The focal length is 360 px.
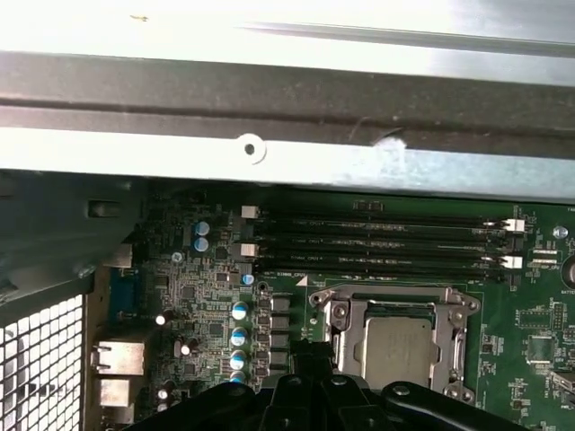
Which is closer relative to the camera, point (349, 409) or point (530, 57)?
point (349, 409)

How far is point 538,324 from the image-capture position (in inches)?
8.47

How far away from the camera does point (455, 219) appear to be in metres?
0.210

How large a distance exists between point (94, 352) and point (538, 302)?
25.3 cm

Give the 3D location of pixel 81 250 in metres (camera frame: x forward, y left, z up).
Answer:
(0.123, 0.072, -0.010)

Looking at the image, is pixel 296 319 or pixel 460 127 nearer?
pixel 460 127

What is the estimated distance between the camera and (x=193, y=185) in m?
0.204

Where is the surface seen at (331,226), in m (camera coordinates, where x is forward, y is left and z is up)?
(0.207, -0.025, -0.004)

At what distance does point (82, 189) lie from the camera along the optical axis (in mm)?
110

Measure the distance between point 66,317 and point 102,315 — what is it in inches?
1.20

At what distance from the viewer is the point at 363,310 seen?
203 millimetres

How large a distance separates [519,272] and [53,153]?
0.761 ft

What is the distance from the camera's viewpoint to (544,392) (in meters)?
0.216

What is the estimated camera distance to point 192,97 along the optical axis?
5.6 cm

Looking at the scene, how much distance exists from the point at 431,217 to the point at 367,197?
4.0 centimetres

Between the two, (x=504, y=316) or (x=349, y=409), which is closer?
(x=349, y=409)

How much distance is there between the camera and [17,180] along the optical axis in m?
0.082
